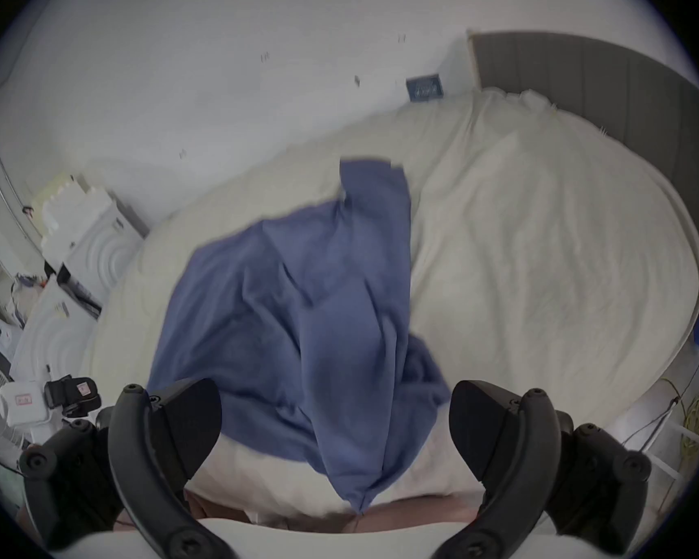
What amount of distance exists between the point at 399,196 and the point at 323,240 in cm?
13.5

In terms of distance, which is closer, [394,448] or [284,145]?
[394,448]

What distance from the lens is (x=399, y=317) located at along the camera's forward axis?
236 millimetres

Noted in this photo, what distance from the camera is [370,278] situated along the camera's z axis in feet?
0.897

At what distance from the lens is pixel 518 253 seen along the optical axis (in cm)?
24.0

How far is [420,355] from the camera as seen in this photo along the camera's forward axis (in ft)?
0.701

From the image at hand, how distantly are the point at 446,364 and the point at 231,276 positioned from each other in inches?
14.06

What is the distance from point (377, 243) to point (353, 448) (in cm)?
23.4

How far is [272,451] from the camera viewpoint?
188mm

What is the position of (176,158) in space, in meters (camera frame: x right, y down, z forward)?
(-0.955, -0.666, 0.925)

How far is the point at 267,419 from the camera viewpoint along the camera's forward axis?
0.208m

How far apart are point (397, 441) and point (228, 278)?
0.356 m

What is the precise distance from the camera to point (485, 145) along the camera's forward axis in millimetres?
386

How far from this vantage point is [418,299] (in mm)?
254

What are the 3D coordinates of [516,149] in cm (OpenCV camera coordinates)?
(35.3, -26.7, 35.1)

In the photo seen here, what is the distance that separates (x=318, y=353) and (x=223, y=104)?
1.212m

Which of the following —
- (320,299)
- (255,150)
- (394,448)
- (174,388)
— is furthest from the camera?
(255,150)

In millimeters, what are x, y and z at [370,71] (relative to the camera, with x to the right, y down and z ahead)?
(108, -944, 768)

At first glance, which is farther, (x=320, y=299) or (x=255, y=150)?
(x=255, y=150)

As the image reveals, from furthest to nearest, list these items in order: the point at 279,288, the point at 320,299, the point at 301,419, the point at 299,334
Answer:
the point at 279,288 → the point at 320,299 → the point at 299,334 → the point at 301,419

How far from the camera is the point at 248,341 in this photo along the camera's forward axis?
286 millimetres

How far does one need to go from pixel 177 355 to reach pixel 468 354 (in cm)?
42.4

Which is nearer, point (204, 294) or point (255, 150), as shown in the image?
point (204, 294)
